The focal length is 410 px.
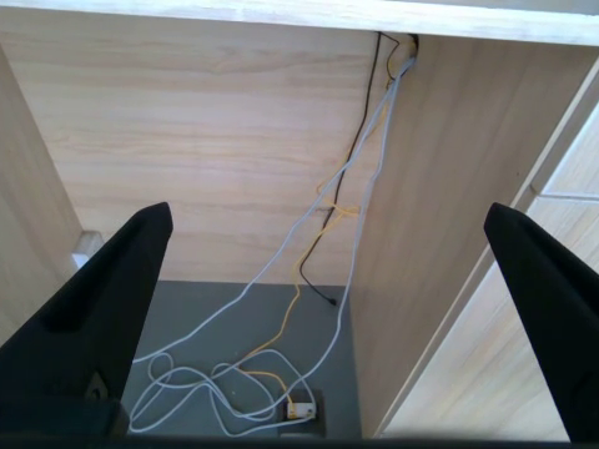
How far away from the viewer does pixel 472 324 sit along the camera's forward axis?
538mm

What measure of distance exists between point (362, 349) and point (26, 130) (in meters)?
0.913

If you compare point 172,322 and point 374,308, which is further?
point 172,322

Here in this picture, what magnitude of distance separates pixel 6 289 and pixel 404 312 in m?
0.792

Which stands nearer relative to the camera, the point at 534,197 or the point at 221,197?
the point at 534,197

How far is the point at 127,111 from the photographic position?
91.4 centimetres

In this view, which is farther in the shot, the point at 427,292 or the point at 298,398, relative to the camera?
the point at 298,398

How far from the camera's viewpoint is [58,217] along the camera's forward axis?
3.384 feet

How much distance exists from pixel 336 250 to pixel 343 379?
34.6 centimetres

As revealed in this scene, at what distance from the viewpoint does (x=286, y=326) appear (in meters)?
1.212

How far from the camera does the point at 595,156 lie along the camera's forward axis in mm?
346

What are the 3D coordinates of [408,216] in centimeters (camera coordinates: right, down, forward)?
(19.4, -1.4, 75.6)

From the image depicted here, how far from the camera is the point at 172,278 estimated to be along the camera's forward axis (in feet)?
4.296

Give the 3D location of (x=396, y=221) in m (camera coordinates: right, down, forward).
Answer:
(0.188, -0.005, 0.828)

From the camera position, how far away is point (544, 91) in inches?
14.96

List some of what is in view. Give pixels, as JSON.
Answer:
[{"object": "floor cables", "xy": [209, 382]}]

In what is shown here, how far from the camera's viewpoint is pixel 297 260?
122.8 centimetres

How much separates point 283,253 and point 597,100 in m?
0.951
